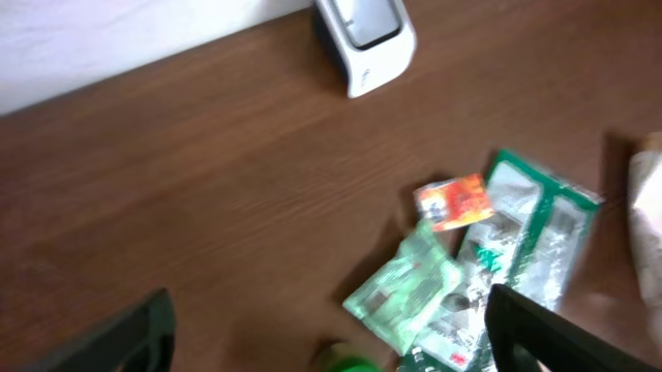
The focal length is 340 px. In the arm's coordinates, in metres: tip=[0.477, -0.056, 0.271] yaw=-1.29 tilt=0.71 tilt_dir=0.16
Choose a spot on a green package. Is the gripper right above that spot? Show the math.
Green package: pixel (394, 303)
Spot straight below the gripper: (303, 281)
Gap right in the image ≈ 0.095 m
Gap up in the image ≈ -0.021 m
Image right, in the arm's axes = (cos(yaw), sin(yaw)) = (cos(-1.29), sin(-1.29)) = (0.277, -0.961)
Image up, in the arm's axes = (-sin(yaw), cos(yaw)) = (0.961, 0.277)
Move = gap right × image right + gap up × image up = 0.095 × (0.277, -0.961) + (-0.021) × (0.961, 0.277) = (0.006, -0.097) m
New position = tip + move = (0.477, -0.056) + (0.006, -0.097) = (0.483, -0.153) m
Length of the move = √(0.006² + (-0.097)²) = 0.097 m
Lined up (within 0.02 m)? 0.097 ≥ 0.02, so no
